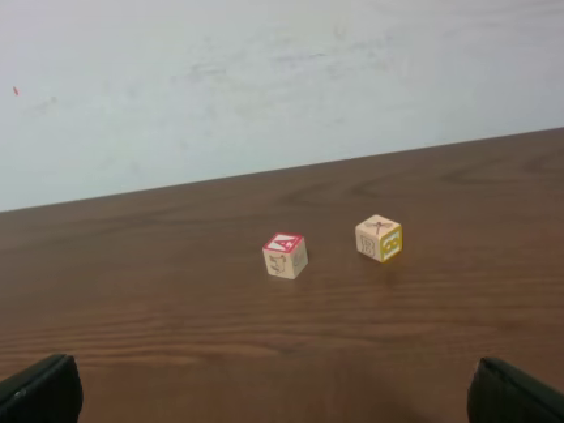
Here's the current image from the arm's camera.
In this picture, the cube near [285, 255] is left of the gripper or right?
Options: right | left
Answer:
right
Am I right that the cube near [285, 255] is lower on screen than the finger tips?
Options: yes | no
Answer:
no
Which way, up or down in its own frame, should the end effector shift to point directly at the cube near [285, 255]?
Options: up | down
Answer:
down
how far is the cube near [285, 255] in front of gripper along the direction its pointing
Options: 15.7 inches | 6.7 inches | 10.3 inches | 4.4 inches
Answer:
10.3 inches
